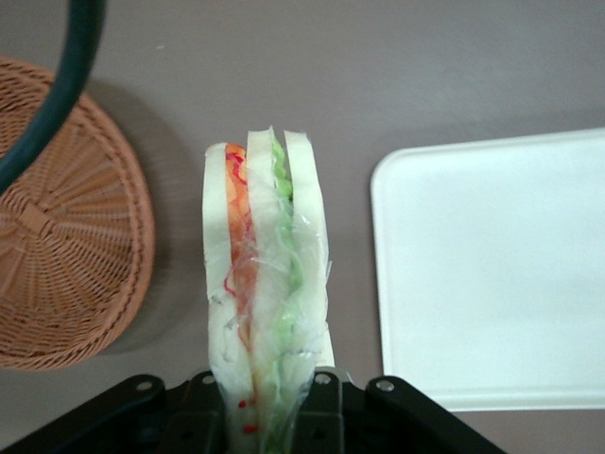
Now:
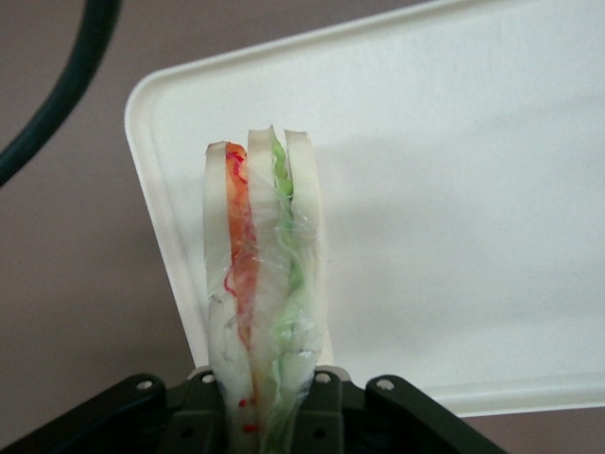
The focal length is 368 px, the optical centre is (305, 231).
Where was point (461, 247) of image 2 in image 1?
[590, 284]
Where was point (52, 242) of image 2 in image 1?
hidden
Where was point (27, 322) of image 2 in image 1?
hidden
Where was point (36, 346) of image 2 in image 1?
hidden
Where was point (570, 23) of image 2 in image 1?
out of view
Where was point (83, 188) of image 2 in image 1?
hidden
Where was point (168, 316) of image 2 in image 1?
[360, 316]
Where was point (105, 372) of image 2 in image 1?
hidden
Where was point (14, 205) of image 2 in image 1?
hidden
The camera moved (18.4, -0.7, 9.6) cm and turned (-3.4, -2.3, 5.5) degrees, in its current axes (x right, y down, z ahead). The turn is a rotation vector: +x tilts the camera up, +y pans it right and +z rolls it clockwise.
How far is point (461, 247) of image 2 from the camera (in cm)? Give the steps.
Match in image 1: (590, 284)
Lens distortion: small
Corrected for the turn = (590, 284) rotated by (3.4, 2.3, -5.5) degrees = (616, 234)
Parallax in x = 616 − 461 = 155 px
Pixels from centre = 616 − 305 = 311 px
Depth = (focal length × move right − pixels from centre × move ahead) / parallax = (368 × 18.4 − 311 × 9.6) / 155 = (6771.2 − 2985.6) / 155 = 3785.6 / 155 = 24.4 cm
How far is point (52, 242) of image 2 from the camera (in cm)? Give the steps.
Match in image 1: hidden, so can't triangulate
Depth ≈ 27.7 cm
